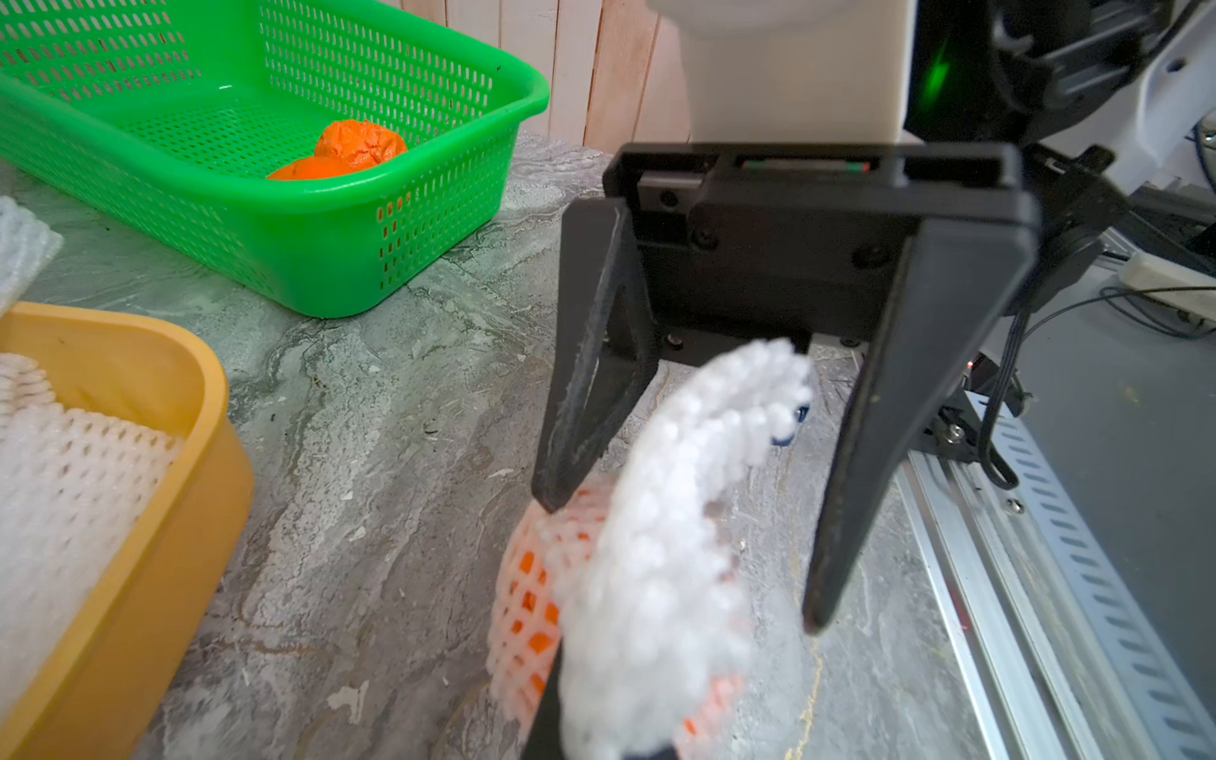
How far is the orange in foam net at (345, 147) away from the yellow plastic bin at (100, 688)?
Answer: 28 centimetres
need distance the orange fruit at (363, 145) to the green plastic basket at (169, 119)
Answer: 22 centimetres
